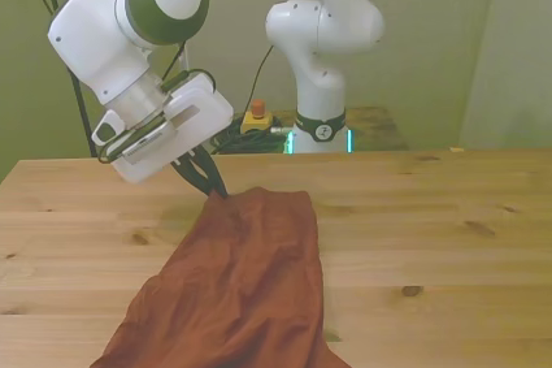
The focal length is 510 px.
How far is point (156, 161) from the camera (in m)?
0.763
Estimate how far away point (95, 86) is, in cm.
68.6
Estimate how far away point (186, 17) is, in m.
0.620
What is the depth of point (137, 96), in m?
0.686
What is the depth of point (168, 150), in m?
0.750
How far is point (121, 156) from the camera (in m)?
0.765
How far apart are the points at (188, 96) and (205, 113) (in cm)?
3.3
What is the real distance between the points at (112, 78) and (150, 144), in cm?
11.5
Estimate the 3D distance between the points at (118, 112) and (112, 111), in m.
0.010
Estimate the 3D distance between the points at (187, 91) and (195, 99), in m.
0.015
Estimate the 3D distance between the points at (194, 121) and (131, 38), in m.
0.137
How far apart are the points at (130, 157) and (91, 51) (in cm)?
17.1
